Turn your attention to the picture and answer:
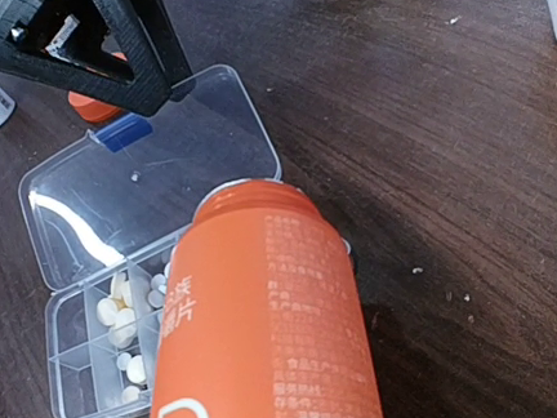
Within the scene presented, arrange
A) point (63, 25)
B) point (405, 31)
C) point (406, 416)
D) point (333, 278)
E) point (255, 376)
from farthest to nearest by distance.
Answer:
point (405, 31), point (63, 25), point (406, 416), point (333, 278), point (255, 376)

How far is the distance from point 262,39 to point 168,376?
0.761ft

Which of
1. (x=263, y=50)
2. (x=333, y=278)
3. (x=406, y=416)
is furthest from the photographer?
(x=263, y=50)

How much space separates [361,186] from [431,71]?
0.076 metres

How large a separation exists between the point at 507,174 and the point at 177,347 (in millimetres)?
146

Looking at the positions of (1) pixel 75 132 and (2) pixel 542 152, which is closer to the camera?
(2) pixel 542 152

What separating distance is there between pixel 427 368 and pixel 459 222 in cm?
5.8

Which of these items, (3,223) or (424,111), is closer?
(424,111)

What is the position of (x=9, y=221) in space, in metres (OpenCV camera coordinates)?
(-0.183, 0.007, 0.259)

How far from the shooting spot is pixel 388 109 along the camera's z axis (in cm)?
20.1

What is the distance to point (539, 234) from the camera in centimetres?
14.7

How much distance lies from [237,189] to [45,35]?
108 mm

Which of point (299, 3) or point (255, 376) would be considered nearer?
point (255, 376)

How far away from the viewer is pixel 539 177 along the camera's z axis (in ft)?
0.519

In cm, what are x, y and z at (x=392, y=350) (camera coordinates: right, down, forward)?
(4.0, 4.9, 14.5)

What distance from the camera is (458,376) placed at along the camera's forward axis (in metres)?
0.132

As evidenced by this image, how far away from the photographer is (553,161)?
0.159 meters

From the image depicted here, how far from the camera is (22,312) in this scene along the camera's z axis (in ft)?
0.695

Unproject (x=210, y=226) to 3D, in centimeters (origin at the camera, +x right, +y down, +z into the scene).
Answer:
(-1.7, 0.4, 10.6)

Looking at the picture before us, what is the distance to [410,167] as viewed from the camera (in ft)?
0.593

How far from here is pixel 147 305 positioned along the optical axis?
17.0 centimetres

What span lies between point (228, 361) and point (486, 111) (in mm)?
166

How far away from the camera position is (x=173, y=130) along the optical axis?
0.679 ft
